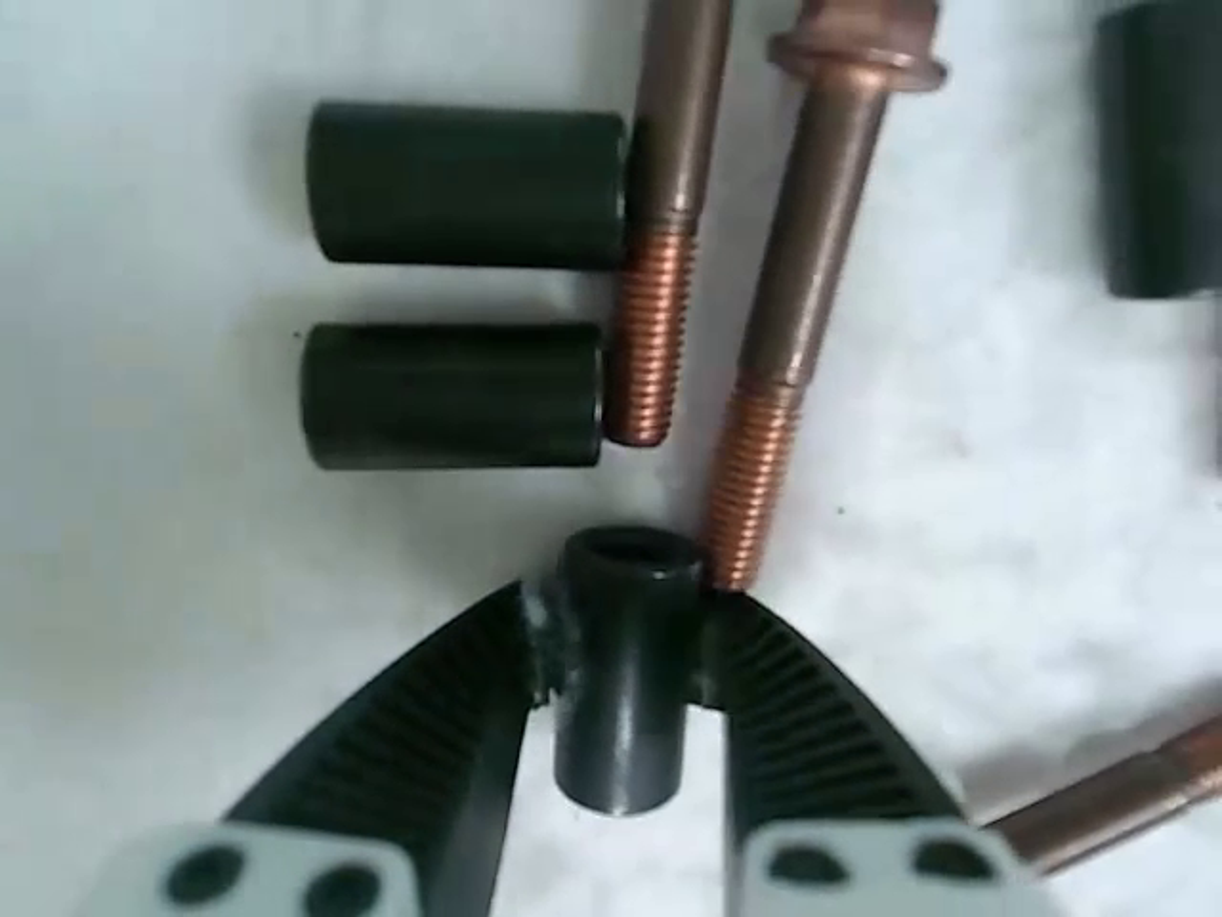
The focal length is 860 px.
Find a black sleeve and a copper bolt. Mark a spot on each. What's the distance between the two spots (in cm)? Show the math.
Black sleeve: at (625, 696), depth ≈ 10.4 cm
Copper bolt: at (812, 287), depth ≈ 10.3 cm
Offset across the image ≈ 5.4 cm
Depth offset = 10.4 − 10.3 = 0.1 cm
Distance = √(offset across the image² + depth offset²) = √(5.4² + 0.1²) = 5.4 cm
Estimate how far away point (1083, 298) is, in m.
0.115
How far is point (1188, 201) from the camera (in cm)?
9.9
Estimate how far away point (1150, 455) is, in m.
0.121
